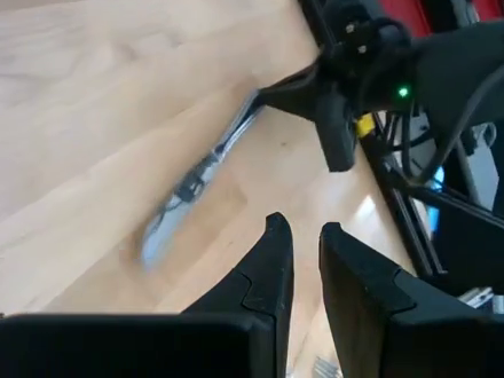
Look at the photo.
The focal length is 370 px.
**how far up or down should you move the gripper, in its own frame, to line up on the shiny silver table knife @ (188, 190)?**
47 millimeters down

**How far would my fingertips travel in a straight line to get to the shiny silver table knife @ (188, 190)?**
approx 175 millimeters

